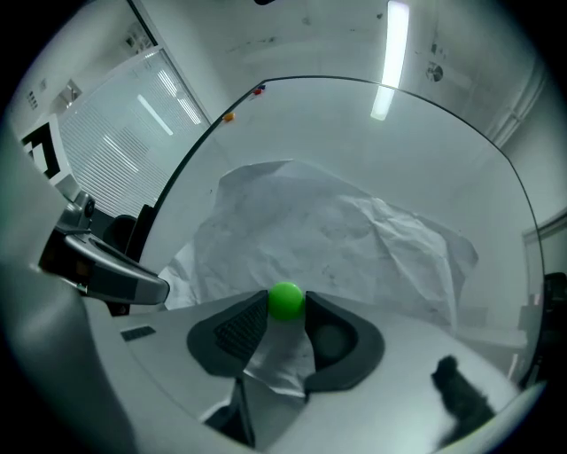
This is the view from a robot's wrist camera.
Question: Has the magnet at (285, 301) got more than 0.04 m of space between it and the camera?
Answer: yes

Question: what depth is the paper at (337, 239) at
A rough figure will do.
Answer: approx. 0.11 m

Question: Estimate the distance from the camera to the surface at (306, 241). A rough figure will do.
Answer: approx. 0.12 m

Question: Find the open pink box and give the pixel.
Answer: not found

